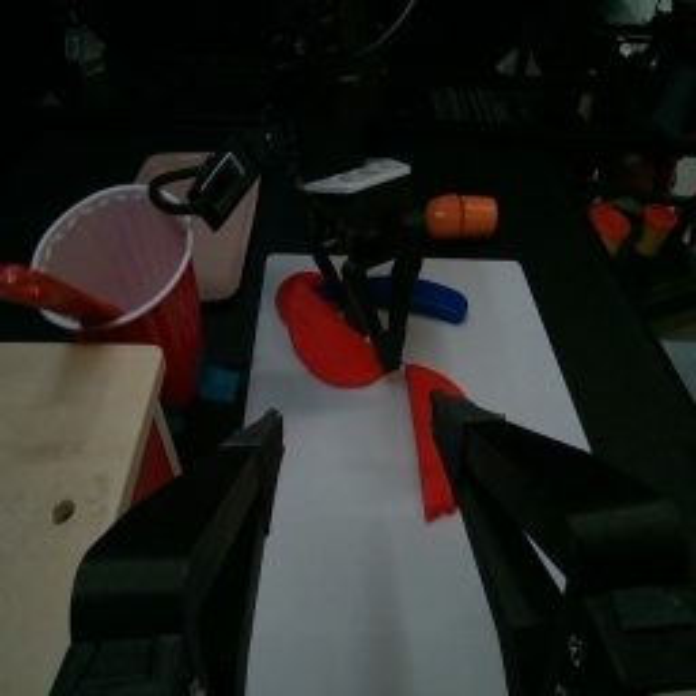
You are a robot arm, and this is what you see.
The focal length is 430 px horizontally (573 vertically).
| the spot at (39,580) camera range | 6.8in |
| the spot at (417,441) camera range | 13.3in |
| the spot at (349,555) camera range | 11.9in |
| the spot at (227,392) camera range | 14.6in |
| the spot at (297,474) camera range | 13.1in |
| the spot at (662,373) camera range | 16.0in |
